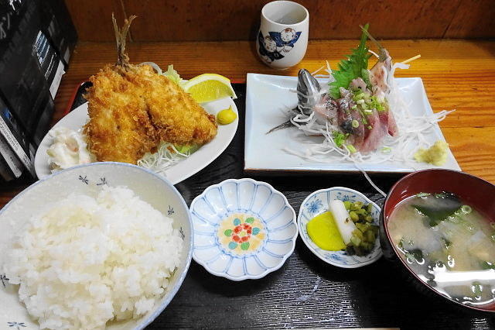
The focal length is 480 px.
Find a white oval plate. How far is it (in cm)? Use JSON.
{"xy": [173, 170], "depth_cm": 46.1}
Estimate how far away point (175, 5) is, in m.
0.60
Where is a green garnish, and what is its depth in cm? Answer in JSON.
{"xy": [351, 67], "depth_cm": 53.6}
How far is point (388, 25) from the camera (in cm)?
64.3
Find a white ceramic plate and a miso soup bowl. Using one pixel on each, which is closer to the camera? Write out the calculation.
White ceramic plate: at (275, 114), depth ≈ 54.4 cm
Miso soup bowl: at (435, 184), depth ≈ 41.2 cm
Depths: 41.2 < 54.4
Answer: miso soup bowl
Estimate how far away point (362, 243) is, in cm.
40.7
